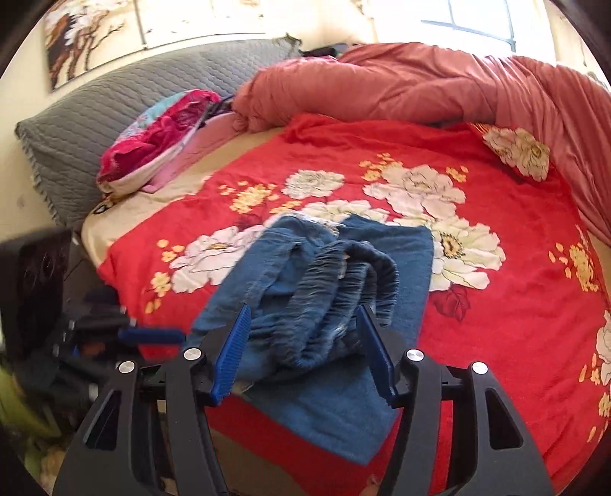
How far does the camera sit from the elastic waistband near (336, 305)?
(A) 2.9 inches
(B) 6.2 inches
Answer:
(B) 6.2 inches
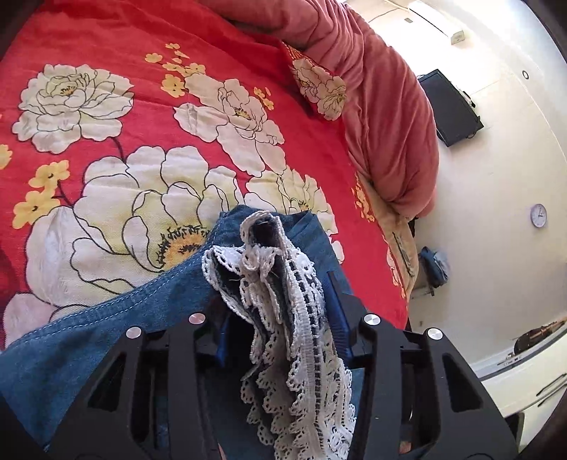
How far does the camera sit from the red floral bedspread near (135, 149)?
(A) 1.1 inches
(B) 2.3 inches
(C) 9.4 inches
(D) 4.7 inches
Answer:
(D) 4.7 inches
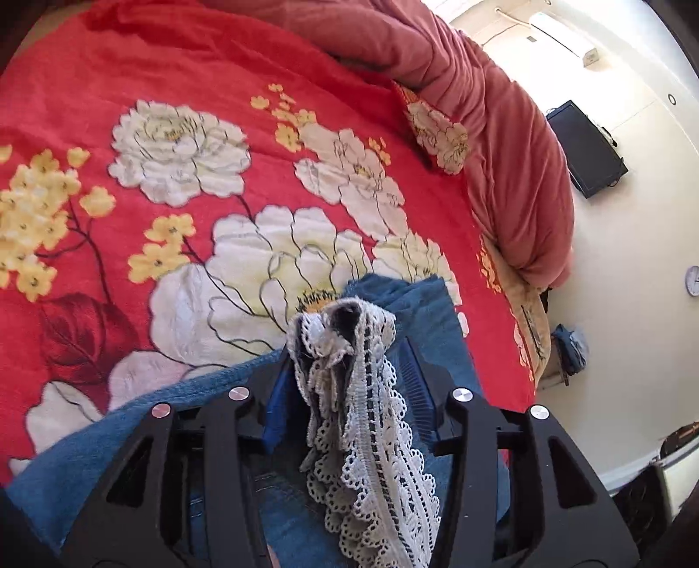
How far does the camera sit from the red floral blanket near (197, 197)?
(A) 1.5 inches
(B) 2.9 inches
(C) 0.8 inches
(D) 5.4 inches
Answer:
(D) 5.4 inches
